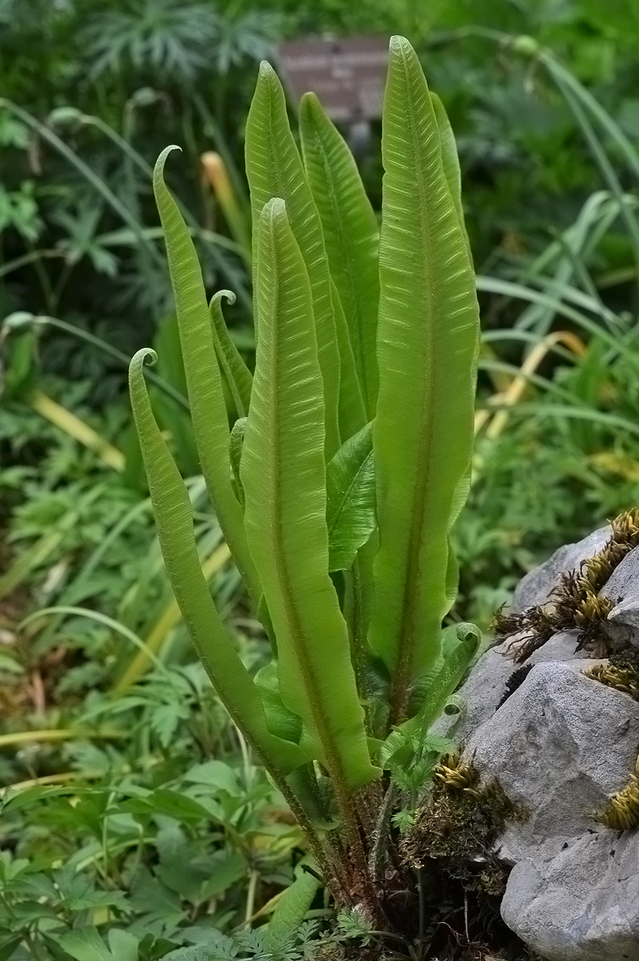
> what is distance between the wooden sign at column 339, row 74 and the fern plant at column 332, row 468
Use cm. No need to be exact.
94 cm
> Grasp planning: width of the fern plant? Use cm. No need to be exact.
15 cm
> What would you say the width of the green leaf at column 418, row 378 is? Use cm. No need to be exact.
4 cm
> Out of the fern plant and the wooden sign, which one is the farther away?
the wooden sign
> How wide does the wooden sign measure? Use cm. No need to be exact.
12 cm
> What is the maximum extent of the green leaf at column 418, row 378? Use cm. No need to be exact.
30 cm
